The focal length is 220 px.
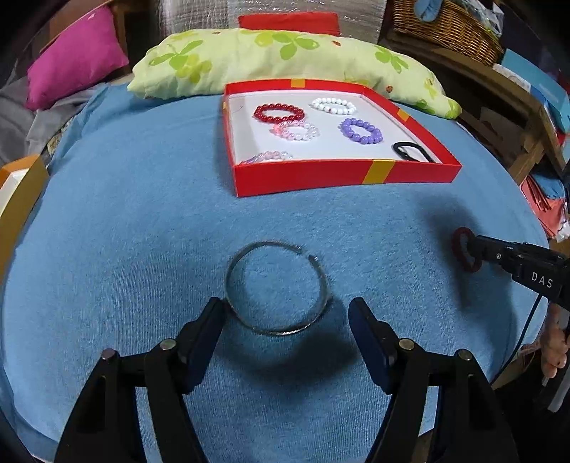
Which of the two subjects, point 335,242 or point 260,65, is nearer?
point 335,242

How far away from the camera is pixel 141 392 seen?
91 mm

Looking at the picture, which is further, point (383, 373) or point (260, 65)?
point (260, 65)

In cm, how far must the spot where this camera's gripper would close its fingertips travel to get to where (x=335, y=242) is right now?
5.5

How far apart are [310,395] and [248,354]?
44 mm

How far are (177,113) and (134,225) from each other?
0.240 metres

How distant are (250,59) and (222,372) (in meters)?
0.437

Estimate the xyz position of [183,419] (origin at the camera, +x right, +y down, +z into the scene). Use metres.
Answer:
(-0.028, 0.048, 0.041)

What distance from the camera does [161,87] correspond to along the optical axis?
27.5 cm

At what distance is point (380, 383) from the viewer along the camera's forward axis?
0.067 m

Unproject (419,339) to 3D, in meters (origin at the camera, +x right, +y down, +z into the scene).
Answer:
(0.091, 0.064, 0.118)

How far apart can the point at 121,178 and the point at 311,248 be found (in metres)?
0.216

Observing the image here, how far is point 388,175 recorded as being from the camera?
181 mm

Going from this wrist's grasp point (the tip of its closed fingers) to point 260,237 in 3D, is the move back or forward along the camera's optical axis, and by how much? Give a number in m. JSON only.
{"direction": "forward", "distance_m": 0.020}

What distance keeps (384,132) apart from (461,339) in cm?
26.8

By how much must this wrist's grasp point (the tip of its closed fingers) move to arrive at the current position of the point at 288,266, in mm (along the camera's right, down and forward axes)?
(3, -20, 10)

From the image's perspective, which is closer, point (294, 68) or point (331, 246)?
point (331, 246)

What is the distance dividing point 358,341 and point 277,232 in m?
0.090

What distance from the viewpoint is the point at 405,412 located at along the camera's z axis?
42mm

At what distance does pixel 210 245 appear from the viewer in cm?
14.5

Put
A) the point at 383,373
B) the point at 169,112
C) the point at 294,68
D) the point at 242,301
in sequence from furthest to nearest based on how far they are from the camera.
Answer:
the point at 294,68 > the point at 169,112 > the point at 242,301 > the point at 383,373

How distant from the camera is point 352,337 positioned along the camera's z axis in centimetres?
12.0

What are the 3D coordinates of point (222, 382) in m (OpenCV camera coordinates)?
(-0.035, 0.078, 0.102)

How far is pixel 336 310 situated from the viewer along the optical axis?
0.128 meters

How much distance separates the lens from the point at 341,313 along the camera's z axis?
0.127 meters

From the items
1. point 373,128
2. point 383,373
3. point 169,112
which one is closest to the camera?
point 383,373

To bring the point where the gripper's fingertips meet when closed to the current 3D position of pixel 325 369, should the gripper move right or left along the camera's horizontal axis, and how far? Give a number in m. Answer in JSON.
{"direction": "right", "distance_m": 0.024}
